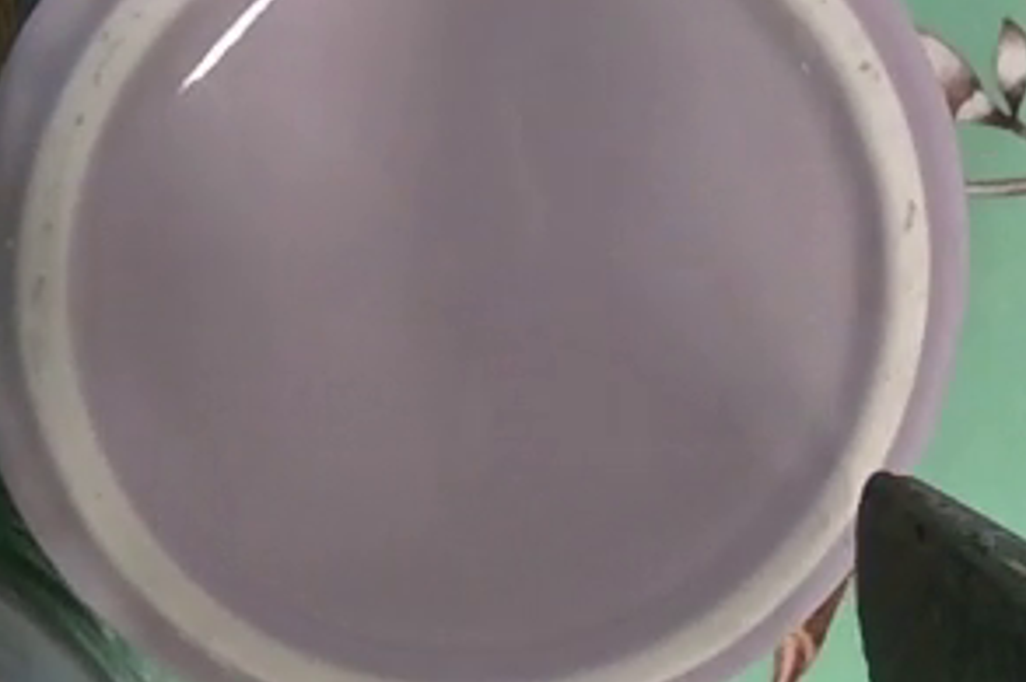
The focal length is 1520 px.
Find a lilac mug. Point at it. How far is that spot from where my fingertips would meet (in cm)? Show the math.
Where the fingertips would meet: pixel (413, 520), depth ≈ 14.9 cm
Lilac mug: pixel (467, 253), depth ≈ 15.0 cm
Ahead = object depth - fingertip depth = 15.0 - 14.9 = 0.1 cm
Right of the fingertips ≈ 0.5 cm
Down from the fingertips ≈ -2.6 cm
Total distance = √(ahead² + right² + down²) = √(0.1² + 0.5² + (-2.6)²) = 2.6 cm
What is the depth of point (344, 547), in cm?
15.3
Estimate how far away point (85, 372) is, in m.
0.145
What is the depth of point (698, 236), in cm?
15.2
